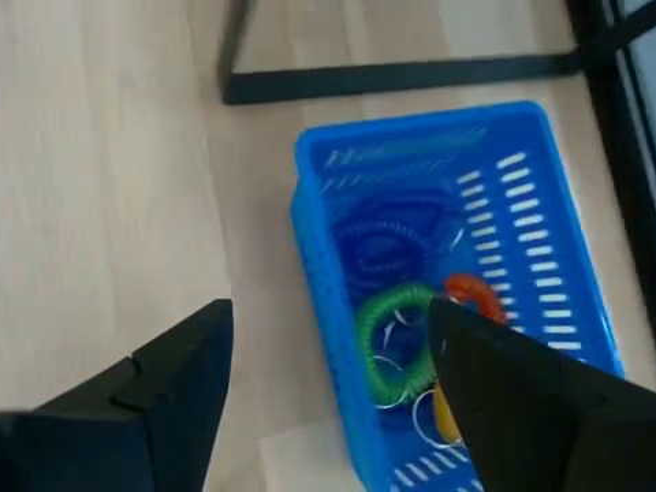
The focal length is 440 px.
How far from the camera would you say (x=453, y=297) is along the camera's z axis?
0.195m

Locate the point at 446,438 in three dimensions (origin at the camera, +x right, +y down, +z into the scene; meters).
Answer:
(0.051, 0.084, 0.199)

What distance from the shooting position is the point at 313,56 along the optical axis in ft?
0.729

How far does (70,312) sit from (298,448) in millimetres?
111

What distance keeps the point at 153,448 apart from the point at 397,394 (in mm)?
144

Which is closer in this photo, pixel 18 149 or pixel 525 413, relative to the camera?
pixel 525 413

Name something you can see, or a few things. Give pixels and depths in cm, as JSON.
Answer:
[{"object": "blue coil", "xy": [386, 238], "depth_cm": 20.4}, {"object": "blue basket", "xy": [433, 205], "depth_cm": 21.9}]

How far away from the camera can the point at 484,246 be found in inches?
8.83

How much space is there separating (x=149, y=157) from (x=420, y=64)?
0.151 m

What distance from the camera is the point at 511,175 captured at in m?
0.206

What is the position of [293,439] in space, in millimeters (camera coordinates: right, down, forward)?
(-15, 84, 192)

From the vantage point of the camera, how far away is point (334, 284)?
14.7 cm

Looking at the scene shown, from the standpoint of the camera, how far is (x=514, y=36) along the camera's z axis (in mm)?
273

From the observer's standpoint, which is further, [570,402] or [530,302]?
[530,302]

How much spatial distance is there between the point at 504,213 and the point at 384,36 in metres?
0.114

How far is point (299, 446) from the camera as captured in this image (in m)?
0.193

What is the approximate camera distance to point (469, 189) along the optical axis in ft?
0.738
